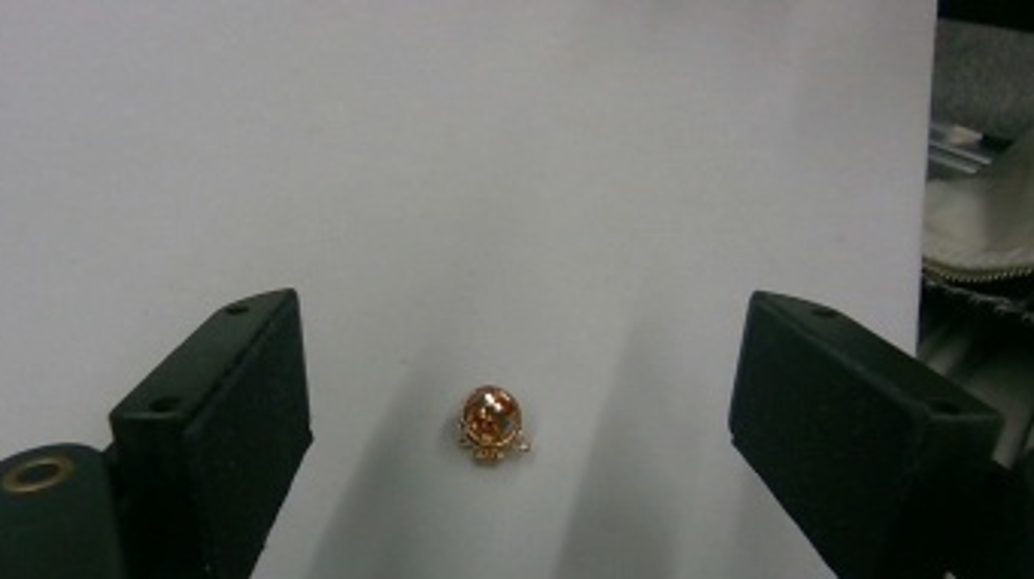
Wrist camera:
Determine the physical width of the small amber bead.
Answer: 0.011 metres
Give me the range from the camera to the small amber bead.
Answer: 0.124 metres
